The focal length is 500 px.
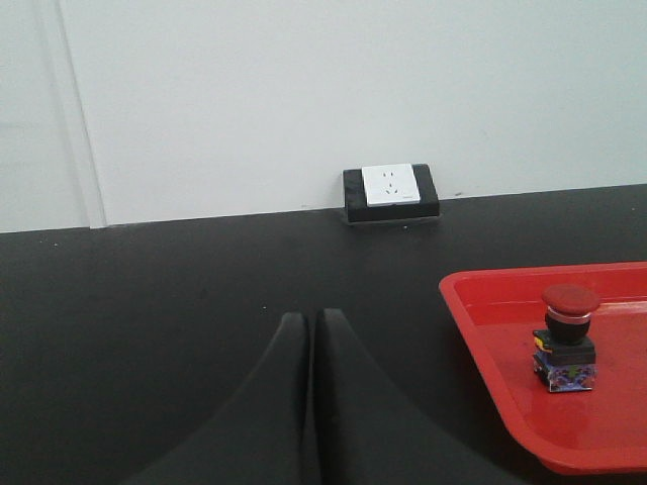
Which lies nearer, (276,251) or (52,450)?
(52,450)

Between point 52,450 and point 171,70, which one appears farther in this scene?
point 171,70

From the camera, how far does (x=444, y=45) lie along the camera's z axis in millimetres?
814

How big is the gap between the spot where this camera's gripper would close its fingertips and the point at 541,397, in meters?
0.328

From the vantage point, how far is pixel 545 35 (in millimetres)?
811

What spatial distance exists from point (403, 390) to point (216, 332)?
8.24 inches

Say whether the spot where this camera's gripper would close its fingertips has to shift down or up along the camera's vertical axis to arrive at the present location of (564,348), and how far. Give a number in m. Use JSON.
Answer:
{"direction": "down", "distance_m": 0.064}

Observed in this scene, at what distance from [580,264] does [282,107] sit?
1.657ft

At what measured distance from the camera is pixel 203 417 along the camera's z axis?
1.310 ft

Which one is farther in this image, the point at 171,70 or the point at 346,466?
the point at 171,70

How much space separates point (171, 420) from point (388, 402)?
36.7cm

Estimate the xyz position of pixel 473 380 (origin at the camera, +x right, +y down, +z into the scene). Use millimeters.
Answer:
(129, 129, 409)

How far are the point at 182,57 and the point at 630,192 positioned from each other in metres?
0.779

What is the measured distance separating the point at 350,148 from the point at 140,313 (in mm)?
458

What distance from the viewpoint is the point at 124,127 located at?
853 mm

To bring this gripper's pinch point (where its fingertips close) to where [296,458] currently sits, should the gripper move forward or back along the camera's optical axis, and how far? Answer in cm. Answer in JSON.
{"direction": "back", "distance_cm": 5.7}

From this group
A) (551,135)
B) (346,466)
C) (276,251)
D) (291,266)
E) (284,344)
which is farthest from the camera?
(551,135)

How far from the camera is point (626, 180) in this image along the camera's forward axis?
89.5 cm

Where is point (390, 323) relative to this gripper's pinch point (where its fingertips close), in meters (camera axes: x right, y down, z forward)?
(0.077, 0.074, 0.385)

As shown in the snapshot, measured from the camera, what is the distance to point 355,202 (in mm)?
815

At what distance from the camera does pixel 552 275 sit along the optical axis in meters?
0.516

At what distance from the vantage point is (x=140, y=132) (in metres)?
0.856

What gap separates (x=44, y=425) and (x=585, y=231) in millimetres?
685

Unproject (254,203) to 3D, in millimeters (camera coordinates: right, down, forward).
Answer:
(-108, -32, 901)

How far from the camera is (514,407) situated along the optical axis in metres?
0.331

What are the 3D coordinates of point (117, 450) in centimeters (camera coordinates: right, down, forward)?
(-14.6, 17.0, 37.4)

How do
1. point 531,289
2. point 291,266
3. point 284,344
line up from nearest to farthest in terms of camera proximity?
point 284,344
point 531,289
point 291,266
